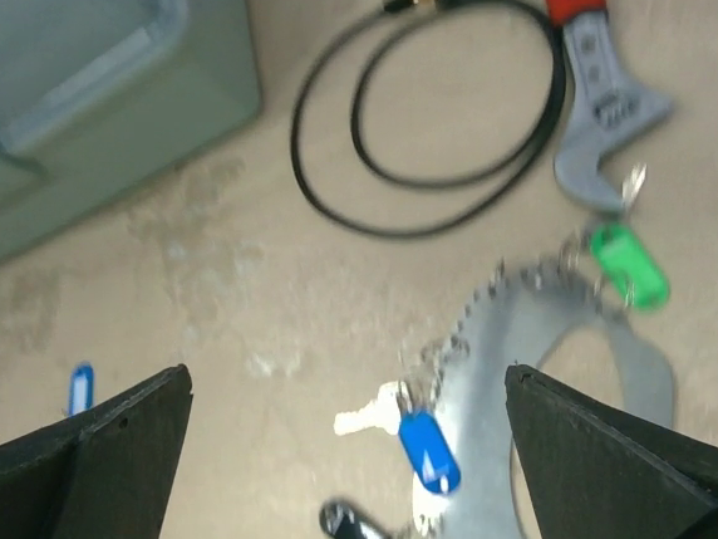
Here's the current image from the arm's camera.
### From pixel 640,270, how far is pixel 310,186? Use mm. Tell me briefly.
The Euclidean distance from pixel 640,270 to pixel 310,186 measures 220 mm.

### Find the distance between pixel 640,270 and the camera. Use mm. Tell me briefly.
The z-distance from the camera to pixel 640,270 is 275 mm.

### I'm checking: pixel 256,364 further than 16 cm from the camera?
Yes

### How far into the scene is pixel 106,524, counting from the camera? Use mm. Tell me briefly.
Seen from the camera, pixel 106,524 lies at a depth of 93 mm.

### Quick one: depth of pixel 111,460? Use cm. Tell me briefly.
In camera coordinates, pixel 111,460 has a depth of 9.3 cm.

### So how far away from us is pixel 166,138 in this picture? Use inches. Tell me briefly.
The camera is separated from pixel 166,138 by 16.6 in.

